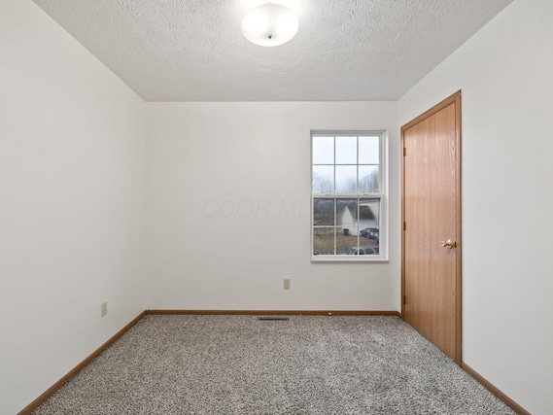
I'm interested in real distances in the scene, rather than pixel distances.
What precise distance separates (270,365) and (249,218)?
1.56 m

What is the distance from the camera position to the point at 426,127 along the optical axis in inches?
104

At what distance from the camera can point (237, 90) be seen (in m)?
2.87

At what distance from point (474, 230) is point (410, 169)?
3.46 feet

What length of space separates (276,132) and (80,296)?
2.45 metres

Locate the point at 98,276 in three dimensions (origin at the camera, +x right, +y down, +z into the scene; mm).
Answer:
(-1506, 582, 2231)

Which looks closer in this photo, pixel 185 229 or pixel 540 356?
pixel 540 356

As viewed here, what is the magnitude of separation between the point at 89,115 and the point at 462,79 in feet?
9.60

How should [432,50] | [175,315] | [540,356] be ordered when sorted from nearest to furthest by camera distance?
[540,356]
[432,50]
[175,315]

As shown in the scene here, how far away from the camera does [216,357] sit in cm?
223

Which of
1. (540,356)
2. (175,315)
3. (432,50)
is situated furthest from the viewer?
(175,315)

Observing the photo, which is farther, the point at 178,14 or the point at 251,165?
the point at 251,165

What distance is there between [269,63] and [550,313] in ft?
8.08

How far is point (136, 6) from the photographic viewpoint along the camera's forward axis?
1637 mm

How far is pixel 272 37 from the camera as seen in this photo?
1.70 meters

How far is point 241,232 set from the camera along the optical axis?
3.18 metres

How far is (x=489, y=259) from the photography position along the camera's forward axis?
1.91 m

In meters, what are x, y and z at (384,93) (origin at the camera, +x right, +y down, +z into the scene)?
(1.16, -1.24, 3.03)

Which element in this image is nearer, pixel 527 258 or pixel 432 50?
pixel 527 258

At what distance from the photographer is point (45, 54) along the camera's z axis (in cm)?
168

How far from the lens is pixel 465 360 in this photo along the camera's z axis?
213 cm

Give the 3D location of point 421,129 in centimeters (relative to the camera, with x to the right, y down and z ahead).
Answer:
(140, -75, 273)

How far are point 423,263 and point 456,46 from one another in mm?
1844
